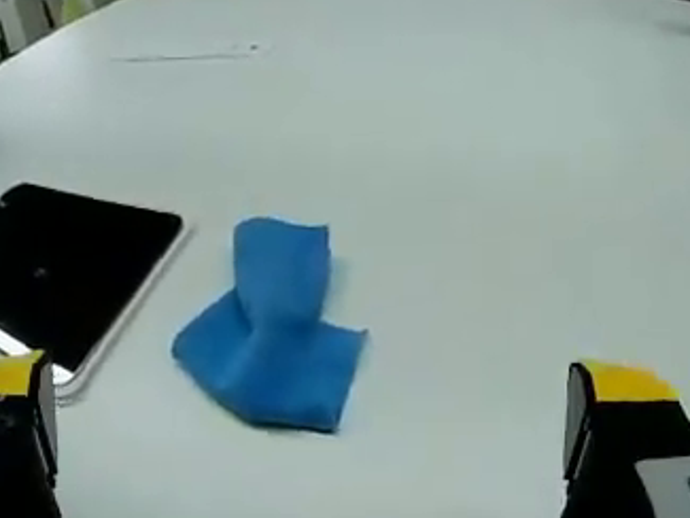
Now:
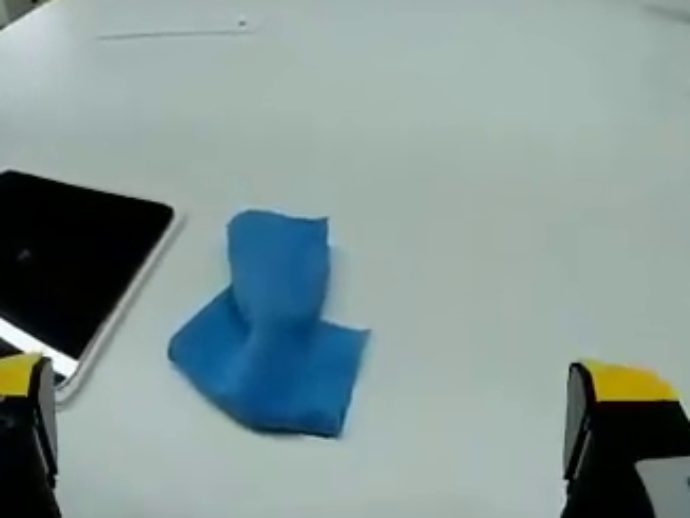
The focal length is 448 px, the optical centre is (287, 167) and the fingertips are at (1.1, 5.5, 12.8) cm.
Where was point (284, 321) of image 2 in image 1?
[285, 319]
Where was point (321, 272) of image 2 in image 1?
[322, 275]
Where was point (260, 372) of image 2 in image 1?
[260, 368]
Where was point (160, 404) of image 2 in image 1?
[161, 401]
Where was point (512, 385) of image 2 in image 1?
[511, 386]
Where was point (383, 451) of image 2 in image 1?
[383, 449]
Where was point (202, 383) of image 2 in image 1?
[204, 379]
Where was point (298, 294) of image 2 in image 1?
[299, 294]
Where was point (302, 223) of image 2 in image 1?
[304, 230]
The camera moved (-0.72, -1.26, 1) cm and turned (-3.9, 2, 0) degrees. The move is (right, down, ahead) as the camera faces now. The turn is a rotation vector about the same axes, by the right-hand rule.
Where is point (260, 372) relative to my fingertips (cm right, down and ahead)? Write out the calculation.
In image 1: (260, 368)
Lens distortion: large, but it mostly cancels out here
With the camera's turn undone = (260, 368) rotated by (3.9, -2, 0) degrees = (245, 333)
Shift in y = 333 − 372 = -39 px
Pixels from centre = 333 − 167 = 166 px
Depth = (focal length × move down − pixels from centre × move ahead) / shift = (448 × (-1.26) − 166 × 1) / (-39) = (-564.48 − 166) / (-39) = -730.48 / (-39) = 18.7 cm
Right of the camera ≈ -1.2 cm
Down from the camera ≈ 9.3 cm
Offset = (right, down, depth) − fingertips = (-1.2, 9.3, 18.7) − (1.1, 5.5, 12.8) = (-2.3, 3.8, 5.9) cm
Between the fingers? no
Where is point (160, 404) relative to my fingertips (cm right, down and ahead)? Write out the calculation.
In image 1: (161, 401)
Lens distortion: large, but it mostly cancels out here
With the camera's turn undone = (161, 401) rotated by (3.9, -2, 0) degrees = (148, 366)
Shift in y = 366 − 404 = -38 px
Pixels from centre = 366 − 167 = 199 px
Depth = (focal length × move down − pixels from centre × move ahead) / shift = (448 × (-1.26) − 199 × 1) / (-38) = (-564.48 − 199) / (-38) = -763.48 / (-38) = 20.1 cm
Right of the camera ≈ -6.5 cm
Down from the camera ≈ 12.2 cm
Offset = (right, down, depth) − fingertips = (-6.5, 12.2, 20.1) − (1.1, 5.5, 12.8) = (-7.6, 6.7, 7.3) cm
Between the fingers? no
